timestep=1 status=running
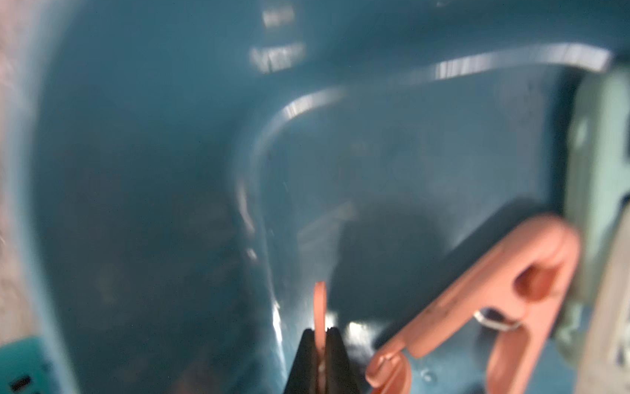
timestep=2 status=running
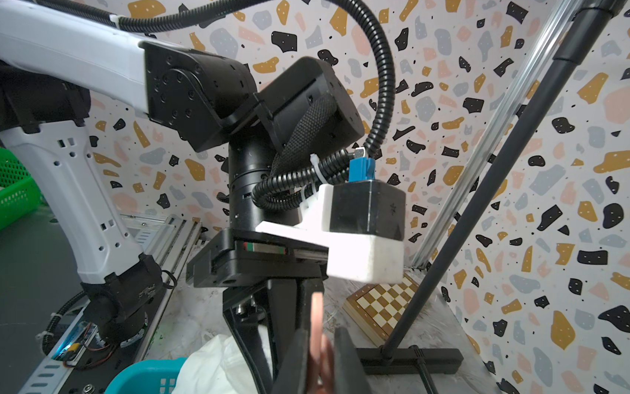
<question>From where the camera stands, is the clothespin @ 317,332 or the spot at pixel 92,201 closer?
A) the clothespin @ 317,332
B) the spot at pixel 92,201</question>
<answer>A)</answer>
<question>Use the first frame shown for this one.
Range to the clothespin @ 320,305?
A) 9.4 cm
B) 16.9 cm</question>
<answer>A)</answer>
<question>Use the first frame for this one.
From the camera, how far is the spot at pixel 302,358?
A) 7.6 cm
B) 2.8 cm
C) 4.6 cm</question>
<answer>A)</answer>
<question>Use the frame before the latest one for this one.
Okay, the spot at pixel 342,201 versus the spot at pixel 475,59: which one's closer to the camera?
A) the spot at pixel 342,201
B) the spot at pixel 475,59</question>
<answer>B)</answer>
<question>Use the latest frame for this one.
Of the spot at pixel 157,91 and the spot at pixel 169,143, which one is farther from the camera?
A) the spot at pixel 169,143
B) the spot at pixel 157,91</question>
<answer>A)</answer>
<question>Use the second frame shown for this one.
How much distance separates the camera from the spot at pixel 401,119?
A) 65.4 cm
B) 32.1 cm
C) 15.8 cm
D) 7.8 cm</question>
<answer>A)</answer>
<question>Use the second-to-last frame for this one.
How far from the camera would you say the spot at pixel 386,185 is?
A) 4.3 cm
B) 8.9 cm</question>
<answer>B)</answer>
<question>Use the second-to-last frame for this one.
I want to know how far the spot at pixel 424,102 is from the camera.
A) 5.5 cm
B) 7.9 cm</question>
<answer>B)</answer>
